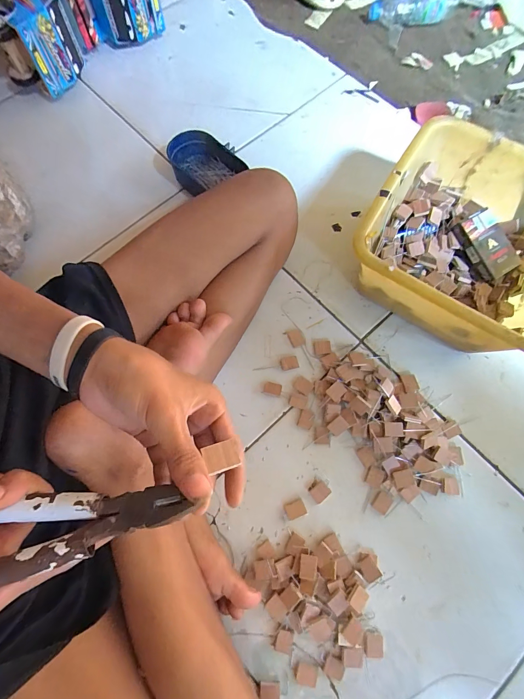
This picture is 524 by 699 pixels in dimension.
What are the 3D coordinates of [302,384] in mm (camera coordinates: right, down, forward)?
(58, 51, 448)

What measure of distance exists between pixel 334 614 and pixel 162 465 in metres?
0.300

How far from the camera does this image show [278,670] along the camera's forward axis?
0.351 metres

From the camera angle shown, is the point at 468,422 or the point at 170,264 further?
the point at 468,422

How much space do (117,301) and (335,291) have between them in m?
0.315

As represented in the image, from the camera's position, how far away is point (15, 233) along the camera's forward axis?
0.451m

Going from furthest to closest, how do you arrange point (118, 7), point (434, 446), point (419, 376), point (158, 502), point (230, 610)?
1. point (118, 7)
2. point (419, 376)
3. point (434, 446)
4. point (230, 610)
5. point (158, 502)

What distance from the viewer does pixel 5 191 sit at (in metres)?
0.430

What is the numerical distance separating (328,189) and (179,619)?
0.623 metres

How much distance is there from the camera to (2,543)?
7.91 inches

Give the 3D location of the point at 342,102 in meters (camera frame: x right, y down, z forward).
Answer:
(0.156, -0.479, 0.643)

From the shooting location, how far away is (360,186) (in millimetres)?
544

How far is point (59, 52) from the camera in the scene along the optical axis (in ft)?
1.871

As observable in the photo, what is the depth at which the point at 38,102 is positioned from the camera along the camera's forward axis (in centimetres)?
62.4

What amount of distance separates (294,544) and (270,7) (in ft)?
4.202

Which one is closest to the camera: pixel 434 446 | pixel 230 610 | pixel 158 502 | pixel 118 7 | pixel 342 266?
pixel 158 502

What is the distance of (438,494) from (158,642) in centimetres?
36.2

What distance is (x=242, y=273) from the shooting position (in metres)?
0.414

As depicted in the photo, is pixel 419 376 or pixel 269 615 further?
pixel 419 376

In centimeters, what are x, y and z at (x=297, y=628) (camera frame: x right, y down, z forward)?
(4.2, 33.0, 35.8)

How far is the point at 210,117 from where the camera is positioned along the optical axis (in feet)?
2.033

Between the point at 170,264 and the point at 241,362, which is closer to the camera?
the point at 170,264

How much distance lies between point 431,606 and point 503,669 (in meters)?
0.099
